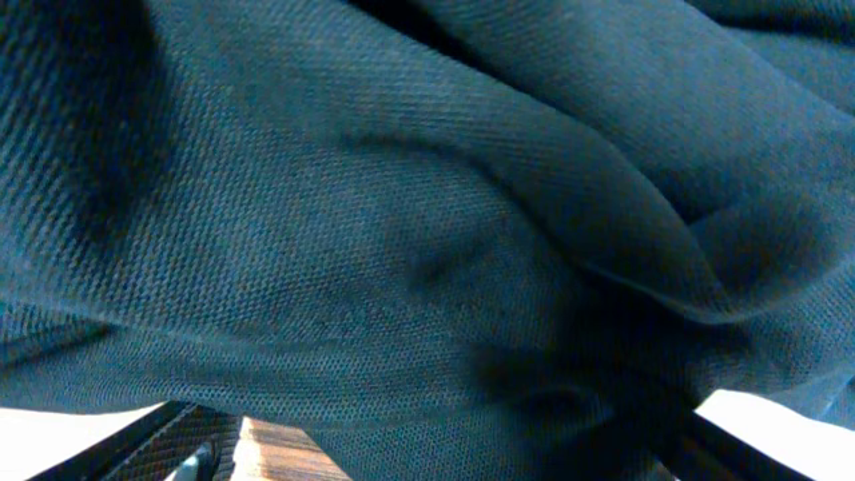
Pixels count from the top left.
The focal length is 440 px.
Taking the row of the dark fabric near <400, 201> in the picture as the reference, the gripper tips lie below it.
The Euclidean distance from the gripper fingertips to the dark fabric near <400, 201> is 5 centimetres.
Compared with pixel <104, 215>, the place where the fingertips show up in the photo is lower.
